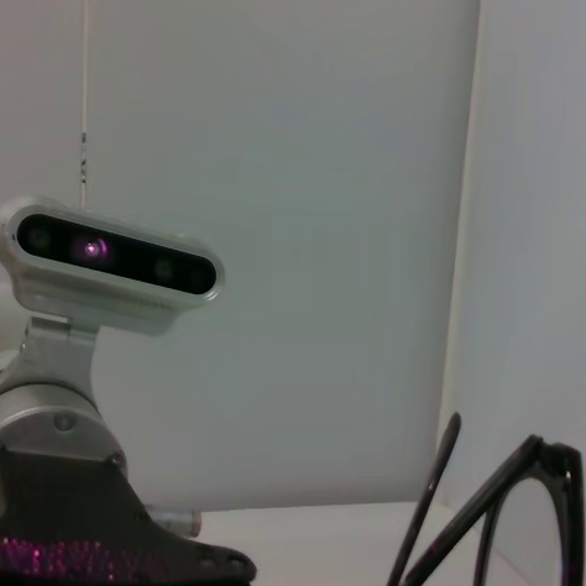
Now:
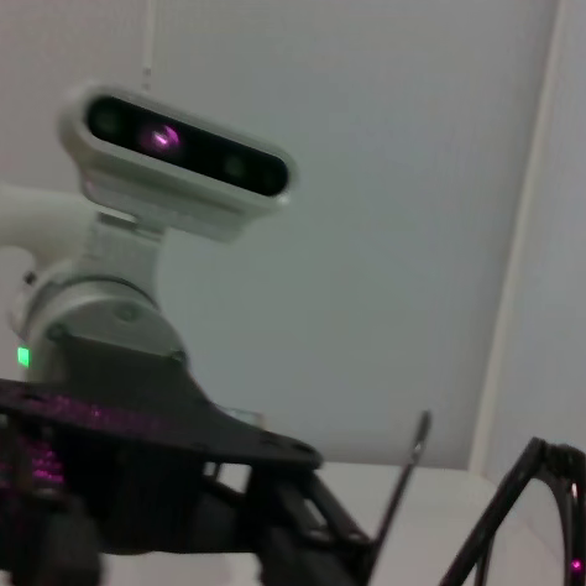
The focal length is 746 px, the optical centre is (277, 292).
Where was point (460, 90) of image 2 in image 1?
[387, 148]
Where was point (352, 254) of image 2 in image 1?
[300, 312]
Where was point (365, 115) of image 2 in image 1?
[299, 178]
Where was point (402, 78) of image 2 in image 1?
[331, 140]
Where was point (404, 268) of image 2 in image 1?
[352, 322]
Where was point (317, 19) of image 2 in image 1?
[243, 91]
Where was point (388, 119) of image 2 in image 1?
[322, 180]
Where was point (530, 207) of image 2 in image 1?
[466, 252]
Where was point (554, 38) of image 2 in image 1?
[471, 92]
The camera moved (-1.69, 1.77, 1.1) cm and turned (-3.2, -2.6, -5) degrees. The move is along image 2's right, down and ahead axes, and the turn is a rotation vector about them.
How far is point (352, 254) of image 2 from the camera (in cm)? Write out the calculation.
In image 1: (300, 312)
Lens distortion: small
With the camera's turn undone = (300, 312) rotated by (3.2, 2.6, 5) degrees = (334, 274)
Disparity in y = 274 - 254 = 20 px
Pixels from centre = 274 - 292 = -18 px
Depth = (focal length * move down - pixels from centre * move ahead) / disparity = (746 * 1.77 - (-18) * 1.1) / 20 = (1320.42 - (-19.8)) / 20 = 1340.22 / 20 = 67.0 cm
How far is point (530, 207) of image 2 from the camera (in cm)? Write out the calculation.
In image 1: (466, 252)
Lens distortion: small
With the camera's turn undone = (466, 252) rotated by (3.2, 2.6, 5) degrees = (508, 228)
Disparity in x = 508 - 530 = -22 px
Pixels from centre = 508 - 277 = 231 px
Depth = (focal length * move right - pixels from centre * move ahead) / disparity = (746 * (-1.69) - 231 * 1.1) / (-22) = (-1260.74 - 254.1) / (-22) = -1514.84 / (-22) = 68.9 cm
